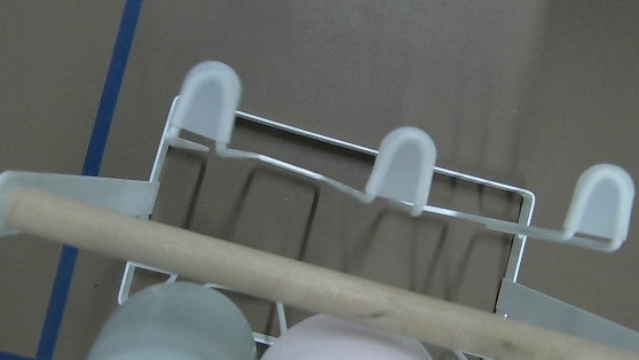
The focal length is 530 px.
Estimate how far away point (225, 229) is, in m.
0.32
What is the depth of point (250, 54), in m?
0.33
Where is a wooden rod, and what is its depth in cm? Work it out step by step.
Position in the image: (200, 258)
Edge pixels: (344, 316), (354, 277)
Apparent span = sqrt((354 - 344)^2 + (316 - 277)^2) = 40 px
Real span: about 1.2 cm
Distance from the camera = focal length * real span / apparent span = 530 * 1.2 / 40 = 15.9 cm
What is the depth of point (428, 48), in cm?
33.3
